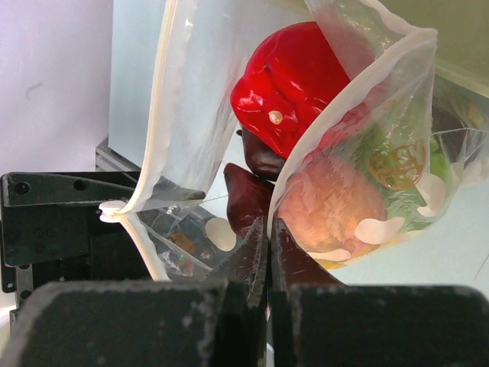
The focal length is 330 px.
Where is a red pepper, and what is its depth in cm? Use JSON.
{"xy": [294, 78], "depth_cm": 15.8}
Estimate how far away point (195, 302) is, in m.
0.033
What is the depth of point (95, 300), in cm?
3.4
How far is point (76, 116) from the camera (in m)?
0.660
